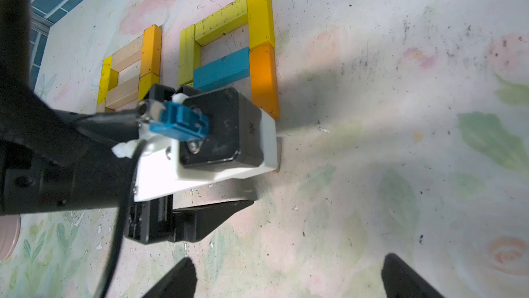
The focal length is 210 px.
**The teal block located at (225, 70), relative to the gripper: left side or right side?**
left

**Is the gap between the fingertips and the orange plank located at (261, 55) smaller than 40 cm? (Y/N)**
Y

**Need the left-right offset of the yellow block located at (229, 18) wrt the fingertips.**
left 7.7 cm

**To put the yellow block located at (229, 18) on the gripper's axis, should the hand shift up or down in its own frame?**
up

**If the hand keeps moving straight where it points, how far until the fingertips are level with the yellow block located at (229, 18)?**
26.1 cm

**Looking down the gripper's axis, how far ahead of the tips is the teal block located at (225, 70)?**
21.4 cm

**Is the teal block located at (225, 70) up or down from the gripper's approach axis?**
up

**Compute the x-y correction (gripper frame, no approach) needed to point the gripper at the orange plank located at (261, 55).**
left 2.8 cm, then up 6.9 cm

